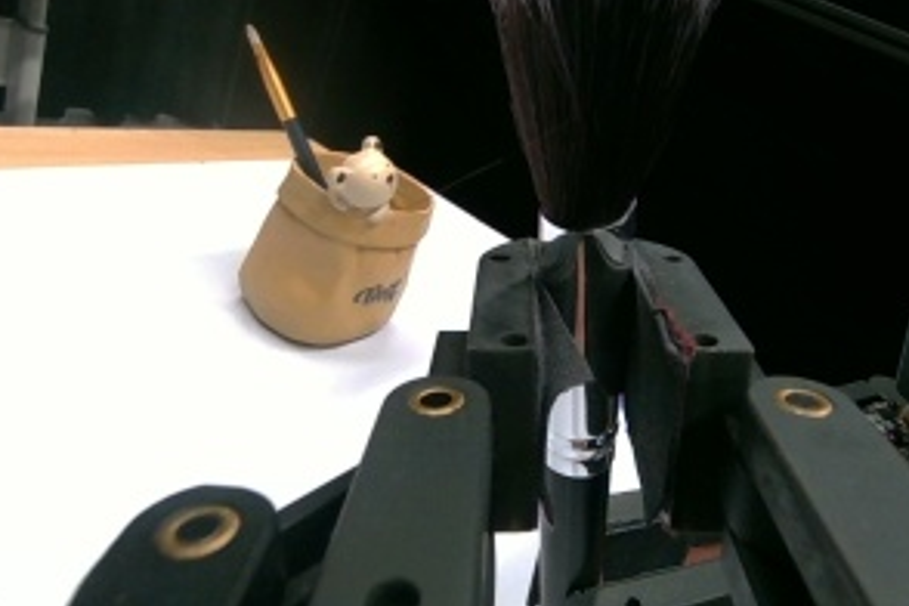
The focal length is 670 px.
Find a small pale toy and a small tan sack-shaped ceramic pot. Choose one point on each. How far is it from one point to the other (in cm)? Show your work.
Small pale toy: pixel (366, 180), depth ~ 29.1 cm
Small tan sack-shaped ceramic pot: pixel (329, 258), depth ~ 31.0 cm
Gap in the image plane ~ 4.0 cm
Depth gap = 31.0 - 29.1 = 1.9 cm
Straight-line distance = sqrt(gap in the image plane**2 + depth gap**2) = sqrt(4.0**2 + 1.9**2) = 4.4 cm
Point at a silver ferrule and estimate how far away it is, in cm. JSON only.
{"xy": [579, 443], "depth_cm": 9.2}
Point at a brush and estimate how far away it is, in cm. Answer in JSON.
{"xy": [307, 159], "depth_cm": 31.8}
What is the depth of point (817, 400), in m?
0.073
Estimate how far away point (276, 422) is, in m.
0.277
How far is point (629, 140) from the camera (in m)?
0.082
